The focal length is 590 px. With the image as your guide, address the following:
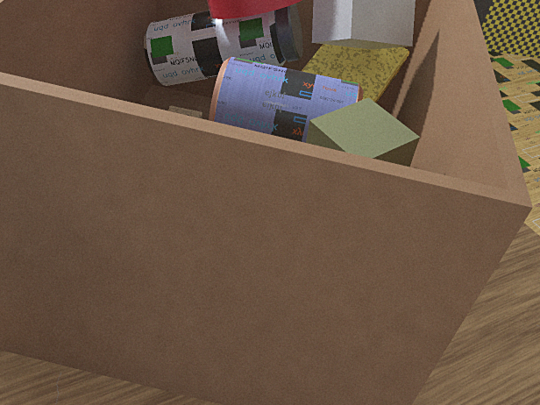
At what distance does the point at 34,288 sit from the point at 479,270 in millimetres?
260

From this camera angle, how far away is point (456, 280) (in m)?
0.30

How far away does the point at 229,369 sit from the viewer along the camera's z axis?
38.4cm

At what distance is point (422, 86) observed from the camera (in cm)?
53.7

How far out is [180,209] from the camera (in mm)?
304

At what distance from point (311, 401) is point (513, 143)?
0.675 feet

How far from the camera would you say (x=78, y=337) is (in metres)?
0.39

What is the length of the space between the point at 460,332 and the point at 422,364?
167mm

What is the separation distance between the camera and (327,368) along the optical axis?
0.37 m

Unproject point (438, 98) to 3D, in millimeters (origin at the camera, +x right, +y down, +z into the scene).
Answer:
(130, -80, 464)

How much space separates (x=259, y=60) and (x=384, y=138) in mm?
226

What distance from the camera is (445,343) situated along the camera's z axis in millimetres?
335

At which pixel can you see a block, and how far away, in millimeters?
(363, 17), 481 millimeters

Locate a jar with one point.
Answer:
[219,40]

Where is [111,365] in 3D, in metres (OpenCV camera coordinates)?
(-0.109, 0.112, 0.403)

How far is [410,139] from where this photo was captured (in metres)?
0.39
